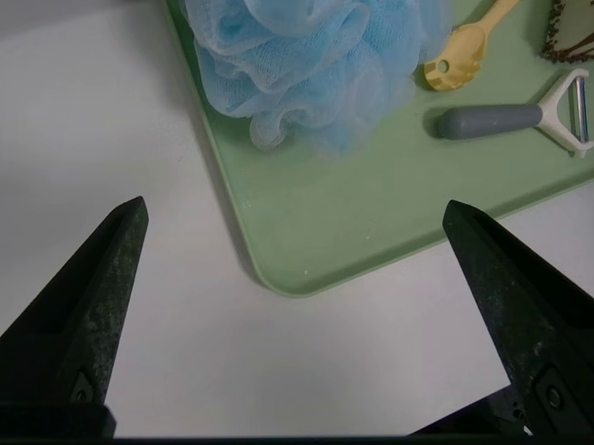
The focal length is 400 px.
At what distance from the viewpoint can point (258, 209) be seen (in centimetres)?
27.9

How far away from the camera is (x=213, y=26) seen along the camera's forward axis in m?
0.19

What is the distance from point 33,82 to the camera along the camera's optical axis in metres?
0.24

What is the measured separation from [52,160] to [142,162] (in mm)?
56

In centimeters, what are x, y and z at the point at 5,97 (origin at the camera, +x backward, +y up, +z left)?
(-23.1, 7.8, 18.1)

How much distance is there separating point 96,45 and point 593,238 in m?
0.42

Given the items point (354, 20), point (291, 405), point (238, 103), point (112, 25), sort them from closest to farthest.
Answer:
point (354, 20) < point (238, 103) < point (112, 25) < point (291, 405)

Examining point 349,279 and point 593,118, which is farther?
point 593,118

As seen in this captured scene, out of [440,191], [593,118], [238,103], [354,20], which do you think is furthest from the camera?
[593,118]

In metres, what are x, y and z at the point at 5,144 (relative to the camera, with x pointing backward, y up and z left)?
(-0.232, 0.048, 0.182)

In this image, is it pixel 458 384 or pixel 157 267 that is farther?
pixel 458 384

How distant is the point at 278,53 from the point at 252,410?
0.24 metres

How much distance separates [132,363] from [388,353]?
188 mm

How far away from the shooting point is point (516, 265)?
0.322 ft

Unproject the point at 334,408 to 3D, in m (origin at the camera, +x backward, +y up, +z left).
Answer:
(-0.302, -0.141, -0.028)

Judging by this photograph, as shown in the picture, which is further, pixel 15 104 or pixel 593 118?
pixel 593 118

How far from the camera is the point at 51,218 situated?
241 mm

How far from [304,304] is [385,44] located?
17.7cm

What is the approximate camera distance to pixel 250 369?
0.28 metres

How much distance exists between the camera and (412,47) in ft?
0.72

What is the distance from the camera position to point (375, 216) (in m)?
0.30

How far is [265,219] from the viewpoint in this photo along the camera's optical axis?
280 millimetres

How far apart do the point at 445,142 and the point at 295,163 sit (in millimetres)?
121
